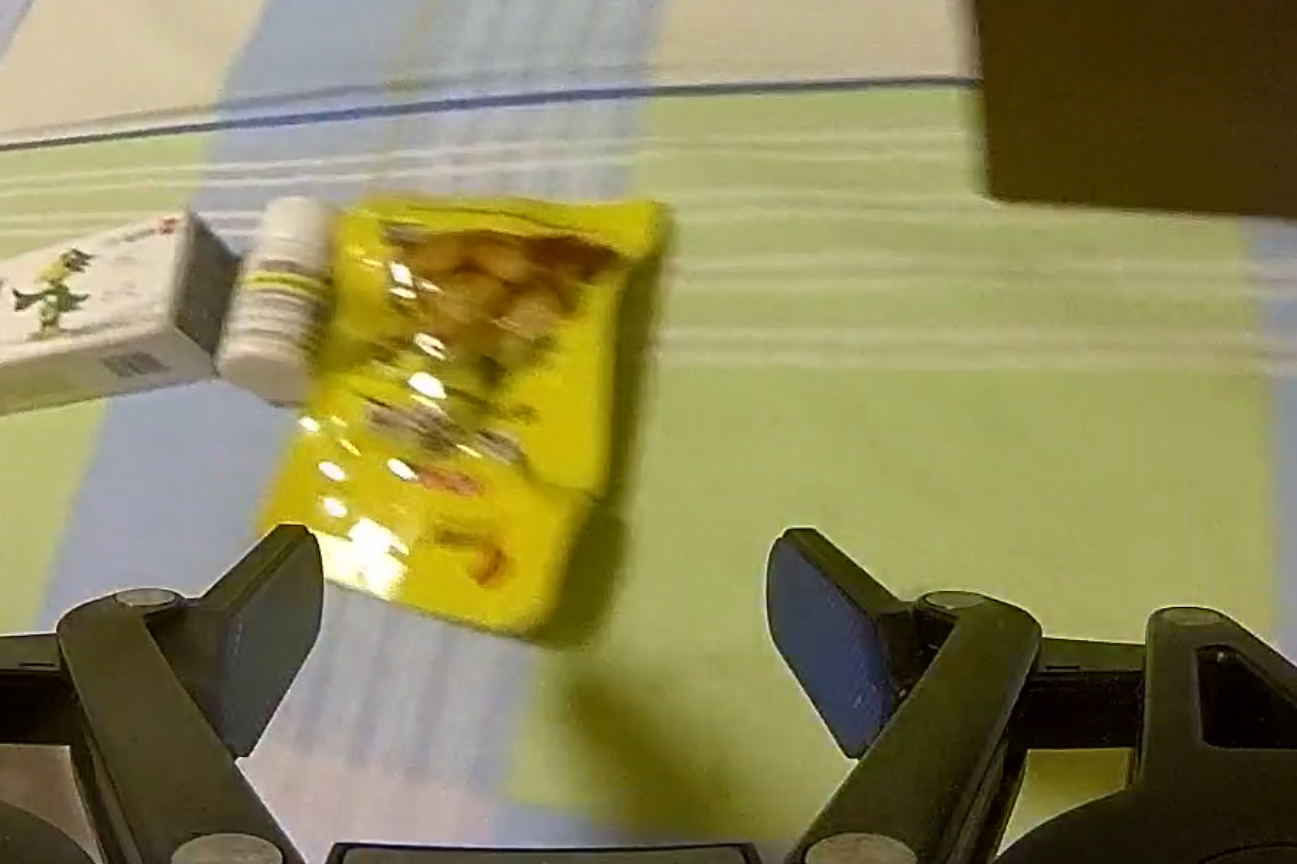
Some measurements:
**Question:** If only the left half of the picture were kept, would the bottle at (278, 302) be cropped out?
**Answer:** no

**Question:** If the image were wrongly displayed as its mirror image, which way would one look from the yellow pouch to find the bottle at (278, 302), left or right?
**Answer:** right

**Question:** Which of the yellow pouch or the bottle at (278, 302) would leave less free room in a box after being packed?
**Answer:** the yellow pouch

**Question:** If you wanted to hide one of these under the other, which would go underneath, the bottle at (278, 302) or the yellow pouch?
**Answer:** the bottle

